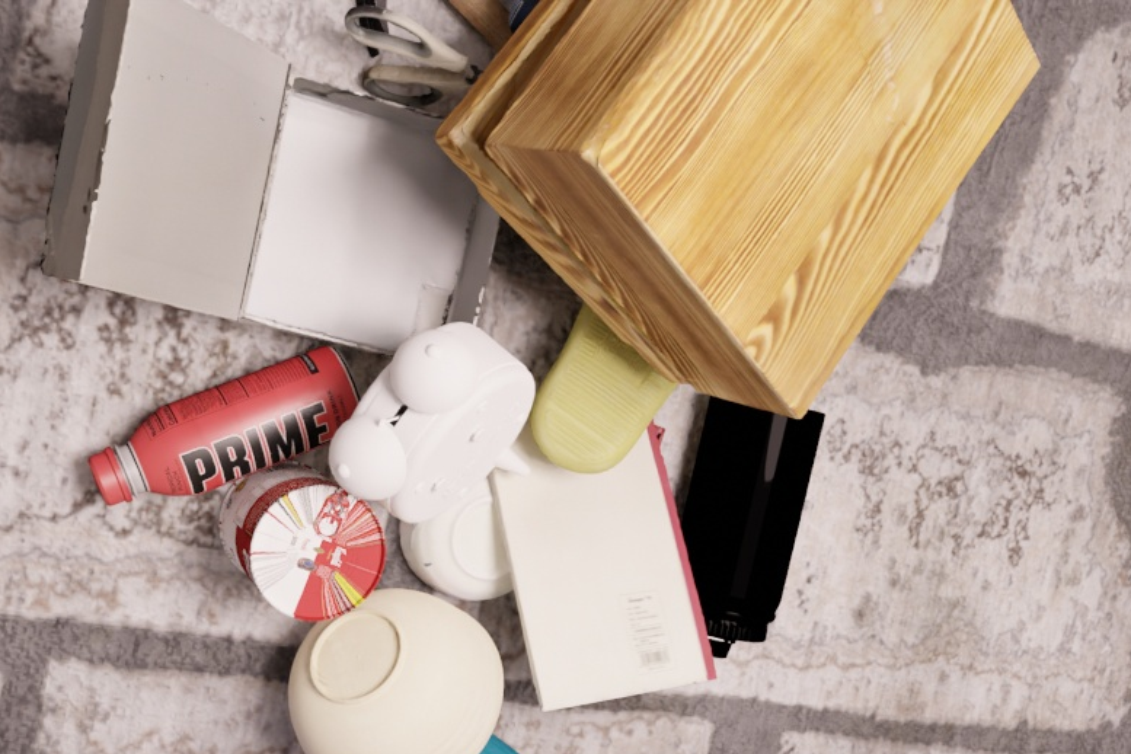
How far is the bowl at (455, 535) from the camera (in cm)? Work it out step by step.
Edges: (468, 491), (496, 597)
Physical size parallel to the image plane ≈ 7.9 cm
Size in the image = √((496 − 468)² + (597 − 491)²) = 110 px
Focal length ≈ 1340 px
Distance = focal length × physical size ÷ size in the image = 1340 × 7.9 ÷ 110 = 96.2 cm
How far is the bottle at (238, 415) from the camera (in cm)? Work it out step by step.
Edges: (93, 480), (353, 382)
Physical size parallel to the image plane ≈ 18.2 cm
Size in the image = √((353 − 93)² + (480 − 382)²) = 278 px
Distance = focal length × physical size ÷ size in the image = 1340 × 18.2 ÷ 278 = 87.7 cm
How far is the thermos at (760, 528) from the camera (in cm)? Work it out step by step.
Edges: (772, 413), (716, 657)
Physical size parallel to the image plane ≈ 18.9 cm
Size in the image = √((772 − 716)² + (657 − 413)²) = 250 px
Distance = focal length × physical size ÷ size in the image = 1340 × 18.9 ÷ 250 = 101.3 cm
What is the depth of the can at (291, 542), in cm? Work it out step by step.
Edges: (247, 476), (350, 609)
Physical size parallel to the image plane ≈ 11.0 cm
Size in the image = √((350 − 247)² + (609 − 476)²) = 168 px
Distance = focal length × physical size ÷ size in the image = 1340 × 11.0 ÷ 168 = 87.7 cm
